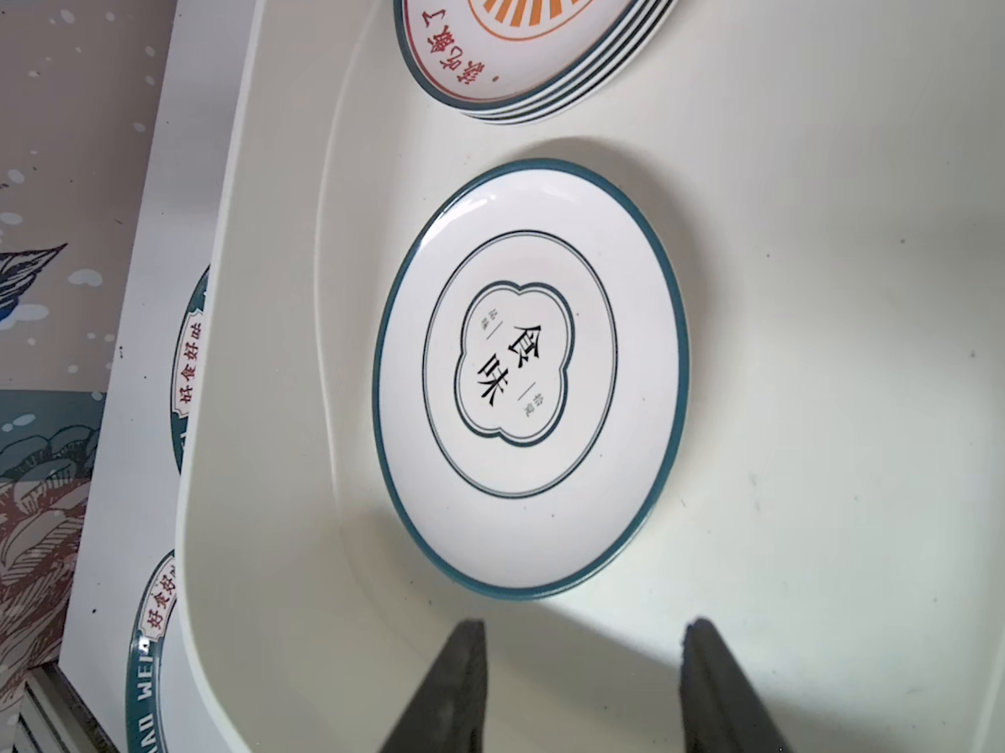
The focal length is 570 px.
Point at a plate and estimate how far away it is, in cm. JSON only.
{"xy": [532, 327], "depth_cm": 26.4}
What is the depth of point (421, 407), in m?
0.290
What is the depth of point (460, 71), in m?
0.279
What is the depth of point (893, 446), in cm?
18.3
